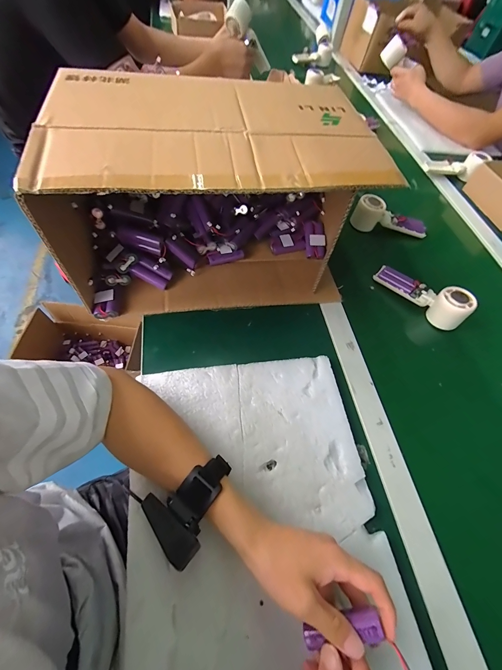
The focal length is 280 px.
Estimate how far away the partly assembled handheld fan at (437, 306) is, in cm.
49.6
